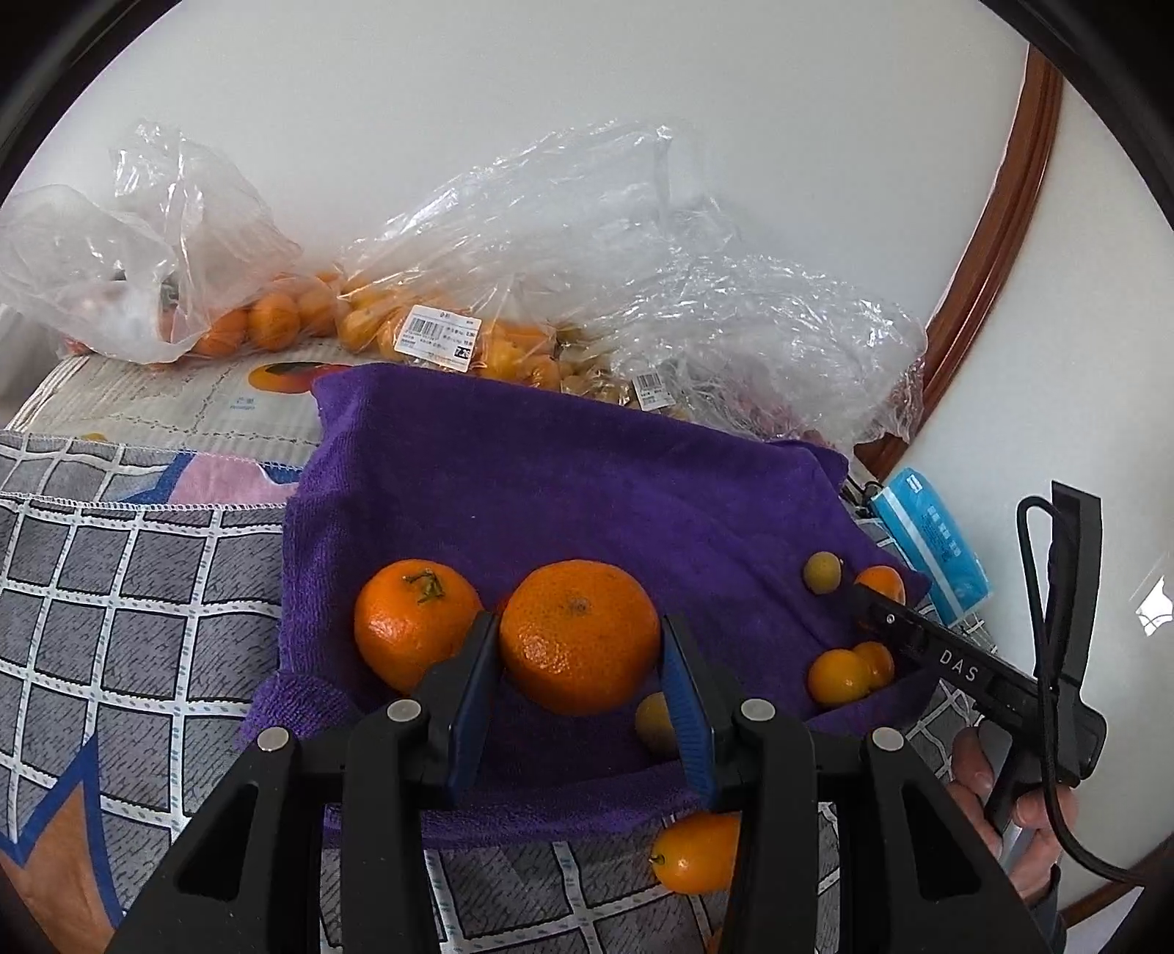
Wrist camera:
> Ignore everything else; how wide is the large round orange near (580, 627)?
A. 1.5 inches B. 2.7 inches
A. 1.5 inches
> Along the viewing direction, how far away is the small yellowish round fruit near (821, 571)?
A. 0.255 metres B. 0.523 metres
A. 0.255 metres
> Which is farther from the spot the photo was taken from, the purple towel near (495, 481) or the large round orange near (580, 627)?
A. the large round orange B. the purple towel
B. the purple towel
